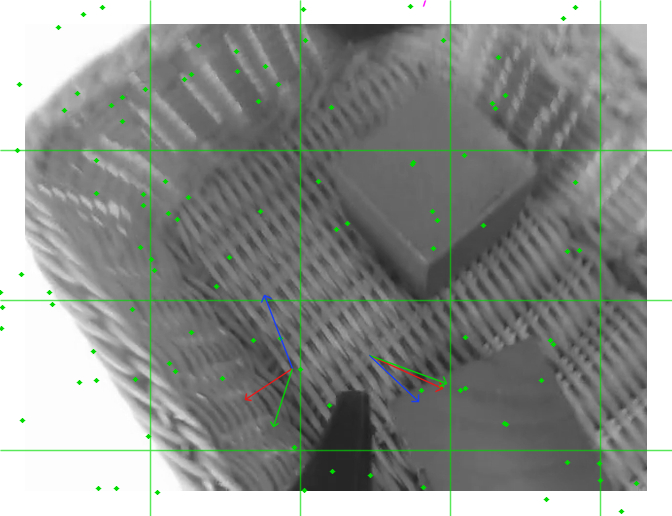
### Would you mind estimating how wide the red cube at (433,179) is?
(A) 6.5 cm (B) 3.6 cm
A

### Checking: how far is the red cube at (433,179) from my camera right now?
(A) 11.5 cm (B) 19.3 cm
B

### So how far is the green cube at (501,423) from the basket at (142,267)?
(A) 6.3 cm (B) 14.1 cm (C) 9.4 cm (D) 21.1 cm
B

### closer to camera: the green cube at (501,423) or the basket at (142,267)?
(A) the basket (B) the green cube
B

